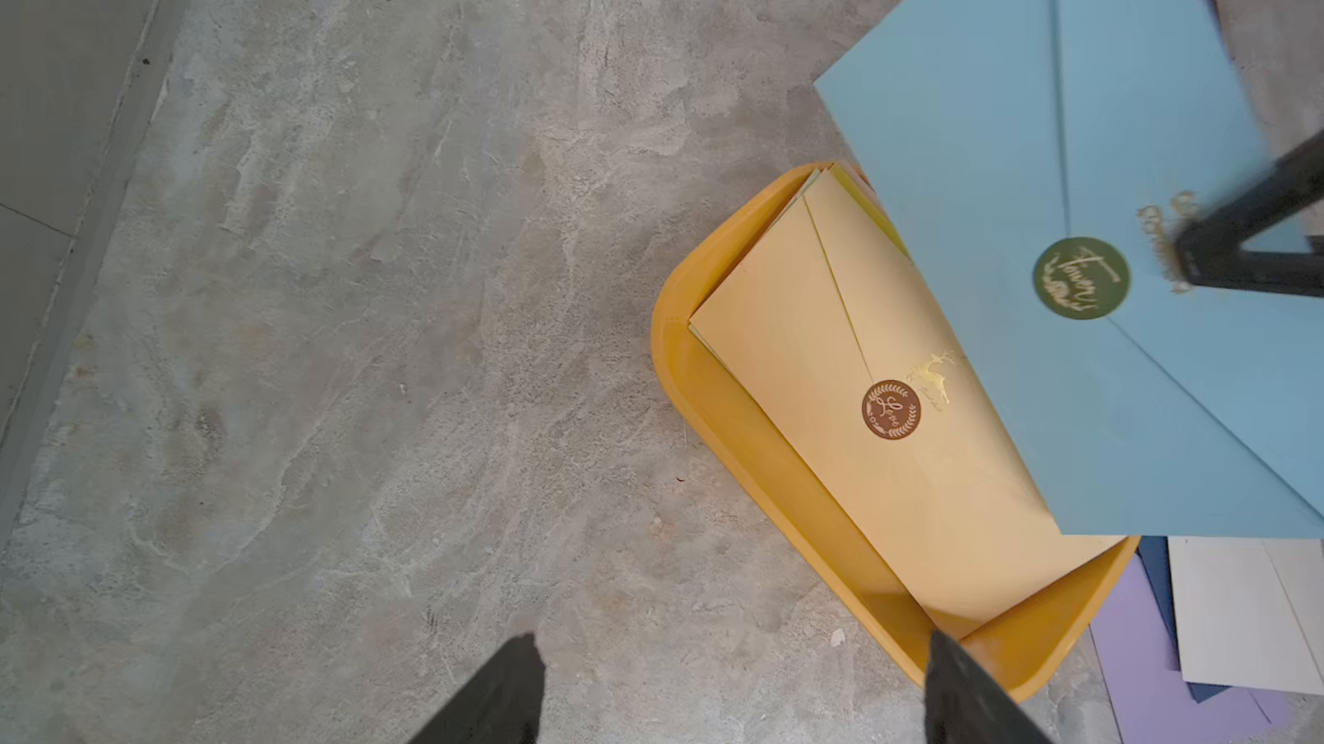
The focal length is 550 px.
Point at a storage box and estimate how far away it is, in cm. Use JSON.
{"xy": [1022, 643], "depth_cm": 26.2}
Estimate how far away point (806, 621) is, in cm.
29.6
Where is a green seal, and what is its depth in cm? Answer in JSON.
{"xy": [1082, 270], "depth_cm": 19.7}
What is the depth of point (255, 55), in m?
0.338
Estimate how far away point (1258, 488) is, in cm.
19.8
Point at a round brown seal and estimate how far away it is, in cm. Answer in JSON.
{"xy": [891, 407], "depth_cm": 28.7}
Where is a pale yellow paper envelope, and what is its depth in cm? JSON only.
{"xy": [819, 321], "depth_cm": 29.3}
